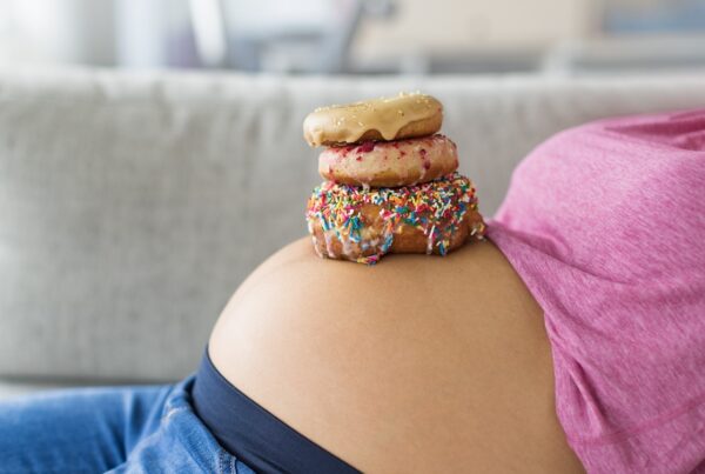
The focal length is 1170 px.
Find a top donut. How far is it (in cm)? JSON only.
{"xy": [374, 120], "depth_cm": 66.1}
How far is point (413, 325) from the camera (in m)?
0.649
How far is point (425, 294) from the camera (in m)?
0.662
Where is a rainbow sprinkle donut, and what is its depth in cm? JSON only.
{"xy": [393, 218], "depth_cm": 66.7}
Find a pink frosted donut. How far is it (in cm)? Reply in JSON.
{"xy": [390, 161], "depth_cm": 66.2}
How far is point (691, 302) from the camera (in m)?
0.619
